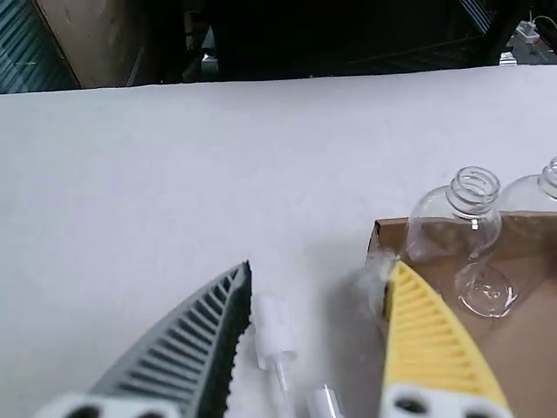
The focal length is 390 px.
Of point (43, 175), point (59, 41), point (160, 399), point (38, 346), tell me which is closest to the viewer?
point (160, 399)

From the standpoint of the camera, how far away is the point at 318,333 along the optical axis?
236 mm

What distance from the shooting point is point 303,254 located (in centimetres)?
26.6

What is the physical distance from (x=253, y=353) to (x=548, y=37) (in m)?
1.05

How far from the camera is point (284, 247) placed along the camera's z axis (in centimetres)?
26.9

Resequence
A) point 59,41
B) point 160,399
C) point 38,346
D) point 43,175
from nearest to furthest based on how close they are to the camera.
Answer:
point 160,399 < point 38,346 < point 43,175 < point 59,41

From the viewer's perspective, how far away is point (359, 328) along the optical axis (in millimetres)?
237

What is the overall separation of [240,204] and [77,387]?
150 mm

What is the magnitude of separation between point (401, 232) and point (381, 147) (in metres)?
0.12

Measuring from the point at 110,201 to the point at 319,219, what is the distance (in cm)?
15.3

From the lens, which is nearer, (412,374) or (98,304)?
(412,374)

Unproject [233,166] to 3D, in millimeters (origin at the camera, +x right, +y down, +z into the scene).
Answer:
(-29, -30, 311)

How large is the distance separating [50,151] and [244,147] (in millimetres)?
155

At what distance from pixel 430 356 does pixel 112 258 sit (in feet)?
0.73

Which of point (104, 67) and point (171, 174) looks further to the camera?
point (104, 67)

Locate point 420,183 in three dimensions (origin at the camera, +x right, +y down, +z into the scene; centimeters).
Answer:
(11.4, -1.7, 30.1)

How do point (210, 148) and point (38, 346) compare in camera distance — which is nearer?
point (38, 346)

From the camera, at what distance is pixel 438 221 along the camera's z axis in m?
0.17

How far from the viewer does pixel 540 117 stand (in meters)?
0.34

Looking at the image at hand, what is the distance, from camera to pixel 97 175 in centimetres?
30.6

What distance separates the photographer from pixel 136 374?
86 millimetres

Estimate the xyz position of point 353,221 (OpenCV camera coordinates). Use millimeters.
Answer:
(60, 12, 281)

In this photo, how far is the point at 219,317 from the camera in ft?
0.35
